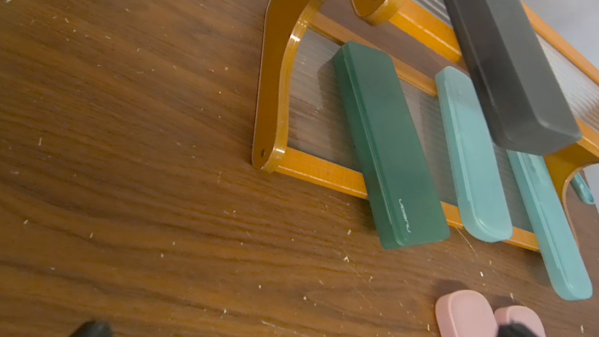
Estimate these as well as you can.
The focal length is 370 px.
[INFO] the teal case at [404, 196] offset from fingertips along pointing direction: 200 millimeters
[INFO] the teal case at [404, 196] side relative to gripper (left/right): Right
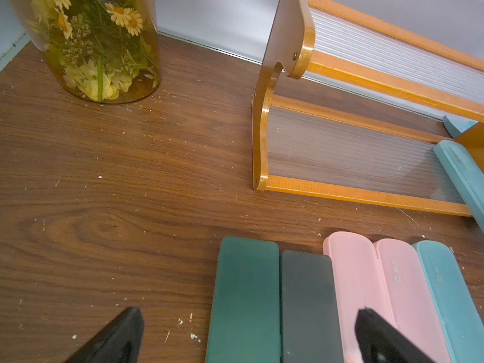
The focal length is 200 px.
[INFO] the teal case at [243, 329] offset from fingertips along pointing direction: 65 millimeters
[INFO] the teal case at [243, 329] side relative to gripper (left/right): Left
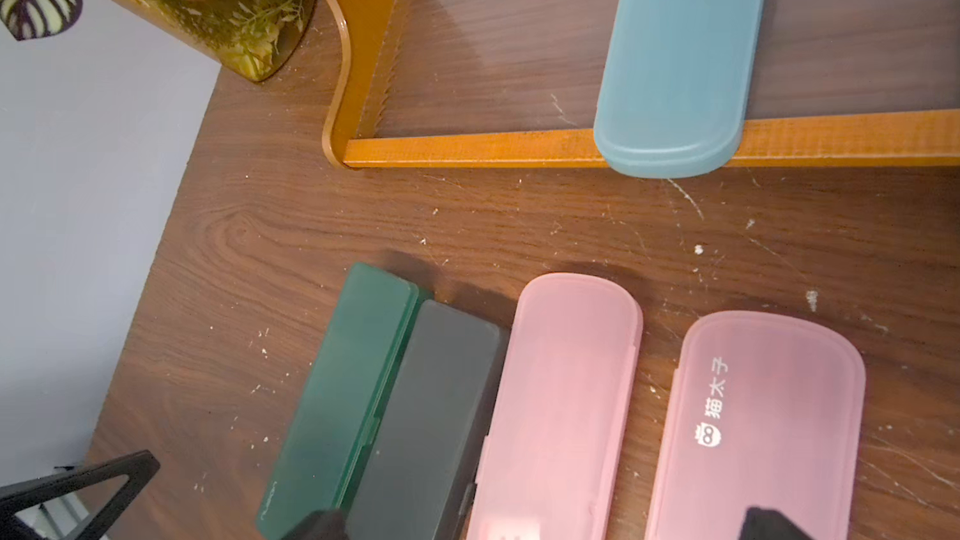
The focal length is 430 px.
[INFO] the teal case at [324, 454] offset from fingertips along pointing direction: 155 millimeters
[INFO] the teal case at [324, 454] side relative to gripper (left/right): Left
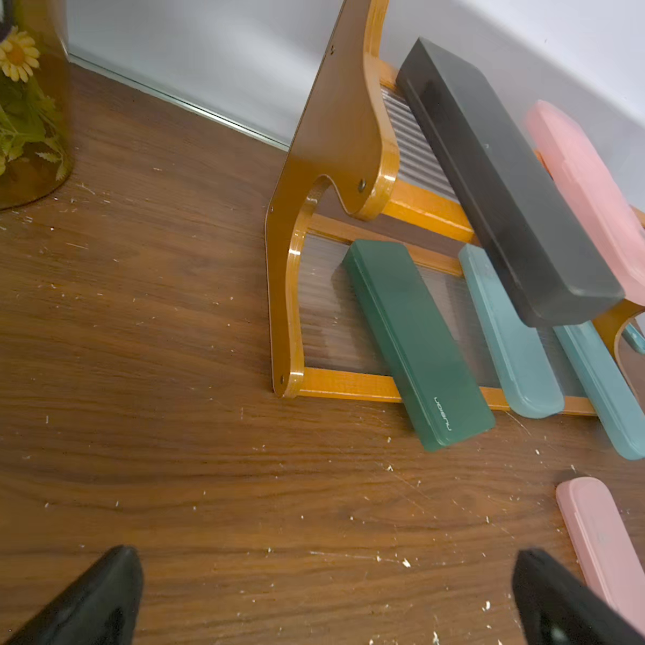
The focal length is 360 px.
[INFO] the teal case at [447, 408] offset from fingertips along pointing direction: 182 millimeters
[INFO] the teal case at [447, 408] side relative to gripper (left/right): Right
